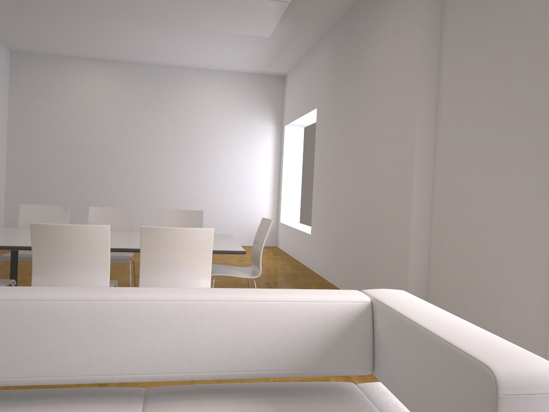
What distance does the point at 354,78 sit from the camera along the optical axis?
223 inches

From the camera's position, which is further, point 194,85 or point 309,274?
point 194,85

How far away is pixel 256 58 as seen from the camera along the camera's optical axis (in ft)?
27.9

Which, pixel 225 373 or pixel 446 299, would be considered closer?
pixel 225 373

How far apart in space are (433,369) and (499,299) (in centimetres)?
229

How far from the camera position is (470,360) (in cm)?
108

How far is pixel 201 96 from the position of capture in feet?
31.0

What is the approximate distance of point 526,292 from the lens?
298cm

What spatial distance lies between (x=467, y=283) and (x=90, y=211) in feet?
12.0

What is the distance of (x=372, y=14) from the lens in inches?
204

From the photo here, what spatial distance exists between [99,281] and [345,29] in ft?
14.8

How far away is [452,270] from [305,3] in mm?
3768

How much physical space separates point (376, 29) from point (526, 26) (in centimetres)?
217

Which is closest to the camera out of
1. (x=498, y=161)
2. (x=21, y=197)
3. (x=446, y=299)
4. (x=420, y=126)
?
(x=498, y=161)

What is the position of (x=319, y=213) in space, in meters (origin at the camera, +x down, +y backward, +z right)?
(0.26, -6.89, 0.65)

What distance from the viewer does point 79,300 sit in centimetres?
145

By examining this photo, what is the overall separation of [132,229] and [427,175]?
2.97 meters

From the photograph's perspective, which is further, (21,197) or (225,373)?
(21,197)

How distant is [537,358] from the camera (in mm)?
1089

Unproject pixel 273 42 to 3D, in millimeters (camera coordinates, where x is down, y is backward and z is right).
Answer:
(-2423, -7489, -21)

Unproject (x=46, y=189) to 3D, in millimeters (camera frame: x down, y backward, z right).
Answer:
(-130, -8937, -4289)

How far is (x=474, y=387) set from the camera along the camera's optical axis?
1060 millimetres

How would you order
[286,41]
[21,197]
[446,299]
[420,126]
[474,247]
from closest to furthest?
[474,247] < [446,299] < [420,126] < [286,41] < [21,197]
